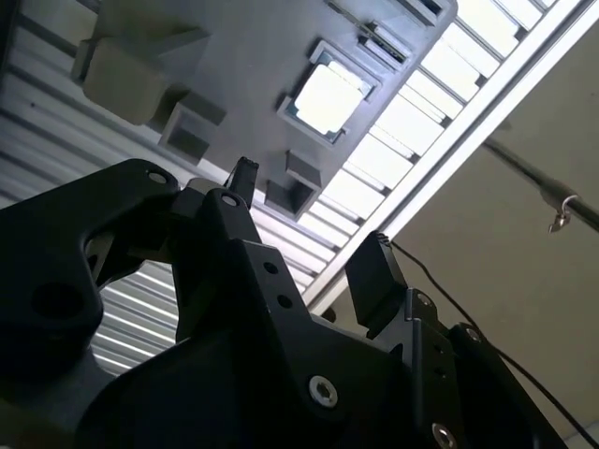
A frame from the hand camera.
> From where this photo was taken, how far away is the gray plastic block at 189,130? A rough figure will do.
12in
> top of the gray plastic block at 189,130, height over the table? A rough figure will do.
2in
